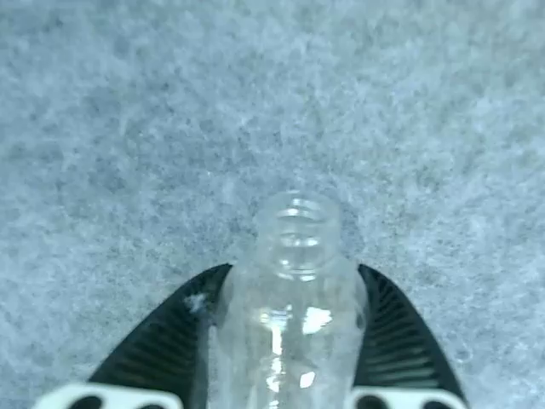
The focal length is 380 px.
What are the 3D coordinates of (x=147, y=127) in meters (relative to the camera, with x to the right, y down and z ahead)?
(-0.039, -0.023, 0.112)

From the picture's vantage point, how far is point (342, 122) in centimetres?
11.0

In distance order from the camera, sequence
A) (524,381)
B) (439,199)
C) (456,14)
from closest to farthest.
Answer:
(456,14)
(439,199)
(524,381)

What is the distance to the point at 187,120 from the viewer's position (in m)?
0.111

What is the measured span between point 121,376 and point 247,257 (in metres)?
0.056

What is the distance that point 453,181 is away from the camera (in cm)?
11.6

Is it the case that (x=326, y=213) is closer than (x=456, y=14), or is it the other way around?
(x=456, y=14)

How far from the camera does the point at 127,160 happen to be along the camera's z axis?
116 mm

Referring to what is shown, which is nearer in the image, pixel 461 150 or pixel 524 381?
pixel 461 150

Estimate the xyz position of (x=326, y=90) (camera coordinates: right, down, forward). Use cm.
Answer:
(1.2, -3.2, 10.6)

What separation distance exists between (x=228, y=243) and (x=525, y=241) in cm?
9.6

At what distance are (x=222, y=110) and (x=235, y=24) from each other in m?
0.023

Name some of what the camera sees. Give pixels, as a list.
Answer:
- held bottle [294,342]

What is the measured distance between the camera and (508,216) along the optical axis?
0.393 feet

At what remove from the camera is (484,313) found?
5.32 inches

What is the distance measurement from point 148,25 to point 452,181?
0.096 meters

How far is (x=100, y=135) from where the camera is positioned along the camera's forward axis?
11.4 cm

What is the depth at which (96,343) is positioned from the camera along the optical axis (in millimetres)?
147
